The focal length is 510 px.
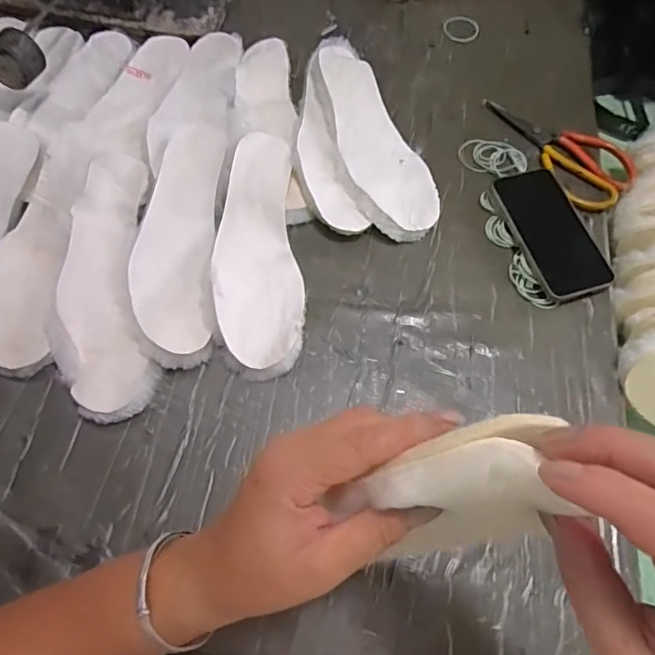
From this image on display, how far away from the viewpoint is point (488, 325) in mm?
514

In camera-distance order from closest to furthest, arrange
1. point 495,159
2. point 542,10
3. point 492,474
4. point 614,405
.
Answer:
point 492,474
point 614,405
point 495,159
point 542,10

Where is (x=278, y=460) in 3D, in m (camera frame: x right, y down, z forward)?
(-0.023, 0.061, 0.234)

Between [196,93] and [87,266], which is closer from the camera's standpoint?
[87,266]

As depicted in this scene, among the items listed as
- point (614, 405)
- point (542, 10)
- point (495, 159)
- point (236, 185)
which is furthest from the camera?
point (542, 10)

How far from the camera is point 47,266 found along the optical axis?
0.48m

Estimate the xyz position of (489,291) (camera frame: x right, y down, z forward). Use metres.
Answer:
(0.169, -0.038, 0.530)

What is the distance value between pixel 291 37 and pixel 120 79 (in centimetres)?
22.5

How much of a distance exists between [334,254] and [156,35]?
1.317ft

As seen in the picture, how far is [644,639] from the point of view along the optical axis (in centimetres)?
17.6

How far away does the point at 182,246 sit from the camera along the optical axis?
0.51m

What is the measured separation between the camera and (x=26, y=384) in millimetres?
473

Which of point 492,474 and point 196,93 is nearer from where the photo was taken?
point 492,474

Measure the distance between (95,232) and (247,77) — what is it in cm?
27.7

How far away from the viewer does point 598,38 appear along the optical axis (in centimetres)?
72.4

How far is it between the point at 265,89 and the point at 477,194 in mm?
284

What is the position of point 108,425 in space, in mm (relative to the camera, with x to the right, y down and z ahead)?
(-194, 86, 449)

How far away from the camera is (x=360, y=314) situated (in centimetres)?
51.6

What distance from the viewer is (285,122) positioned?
0.60 meters

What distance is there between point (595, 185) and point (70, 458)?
0.61m

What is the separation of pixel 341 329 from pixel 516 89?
1.338 ft

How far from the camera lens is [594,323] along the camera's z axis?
1.683ft

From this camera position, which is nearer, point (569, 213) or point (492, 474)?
point (492, 474)
